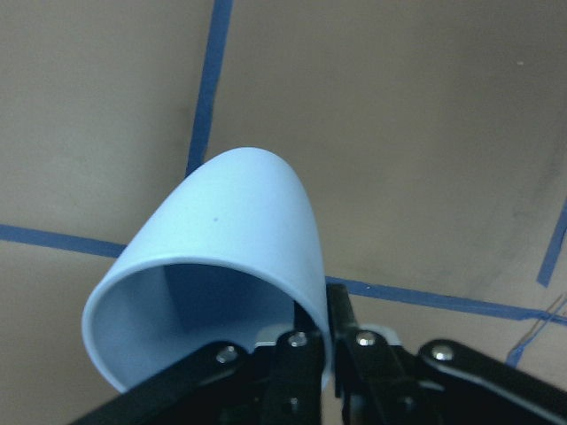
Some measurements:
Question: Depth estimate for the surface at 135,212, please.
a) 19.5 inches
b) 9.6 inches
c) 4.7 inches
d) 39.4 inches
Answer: b)

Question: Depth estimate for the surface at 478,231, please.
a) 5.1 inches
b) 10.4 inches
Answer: b)

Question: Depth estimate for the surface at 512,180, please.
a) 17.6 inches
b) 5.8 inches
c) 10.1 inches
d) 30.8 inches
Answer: c)

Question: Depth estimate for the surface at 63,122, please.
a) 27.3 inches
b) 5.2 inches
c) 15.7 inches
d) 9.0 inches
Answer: d)

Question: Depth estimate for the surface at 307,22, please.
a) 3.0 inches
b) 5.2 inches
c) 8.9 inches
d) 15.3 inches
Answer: c)

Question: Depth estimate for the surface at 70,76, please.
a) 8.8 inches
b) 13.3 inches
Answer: a)

